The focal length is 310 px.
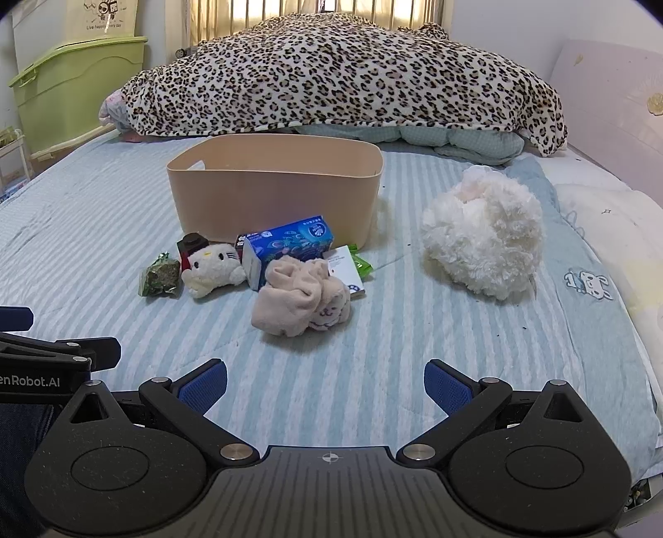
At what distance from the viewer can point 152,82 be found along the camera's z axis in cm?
73.3

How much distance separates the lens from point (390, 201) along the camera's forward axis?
53.7 cm

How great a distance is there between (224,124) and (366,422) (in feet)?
2.863

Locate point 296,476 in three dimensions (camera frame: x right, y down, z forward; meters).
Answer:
(-0.006, 0.035, 0.051)

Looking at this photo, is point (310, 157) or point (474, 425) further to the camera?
point (310, 157)

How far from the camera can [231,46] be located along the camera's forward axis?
2.373ft

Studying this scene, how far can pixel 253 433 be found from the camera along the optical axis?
230 mm

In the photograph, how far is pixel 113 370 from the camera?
25.3cm

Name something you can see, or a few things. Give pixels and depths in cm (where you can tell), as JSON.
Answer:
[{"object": "dark jar", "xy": [192, 244]}, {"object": "fluffy white plush", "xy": [485, 236], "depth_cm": 31.8}, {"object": "green storage box", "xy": [79, 87]}, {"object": "white card", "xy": [346, 269], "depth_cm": 34.4}, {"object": "green snack packet", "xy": [160, 279], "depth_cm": 32.0}, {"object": "blue tissue box", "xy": [286, 246], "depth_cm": 30.9}]

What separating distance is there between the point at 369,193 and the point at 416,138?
1.916 ft

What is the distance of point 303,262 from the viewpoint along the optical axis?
0.306 m

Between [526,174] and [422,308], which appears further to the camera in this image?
[526,174]

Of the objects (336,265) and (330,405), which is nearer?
(330,405)

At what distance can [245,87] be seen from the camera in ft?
2.328

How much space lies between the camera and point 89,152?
79.7 centimetres

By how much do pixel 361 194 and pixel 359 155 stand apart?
0.176m

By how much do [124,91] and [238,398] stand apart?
1130 mm

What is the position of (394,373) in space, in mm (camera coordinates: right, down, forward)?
(61, 78, 279)
